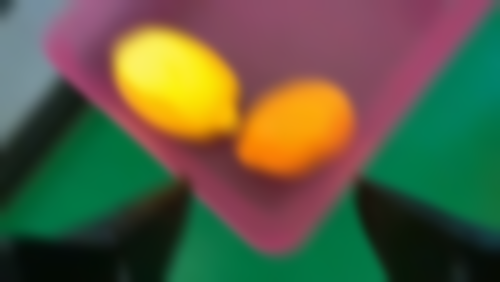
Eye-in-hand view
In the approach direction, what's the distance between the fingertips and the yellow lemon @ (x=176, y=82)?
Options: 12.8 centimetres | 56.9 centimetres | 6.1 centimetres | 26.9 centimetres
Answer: 6.1 centimetres
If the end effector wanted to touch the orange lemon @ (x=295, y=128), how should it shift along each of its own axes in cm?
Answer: right: 1.6 centimetres, up: 1.2 centimetres, forward: 5.0 centimetres
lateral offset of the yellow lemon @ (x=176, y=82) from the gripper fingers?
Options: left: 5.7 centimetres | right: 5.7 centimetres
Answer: left: 5.7 centimetres
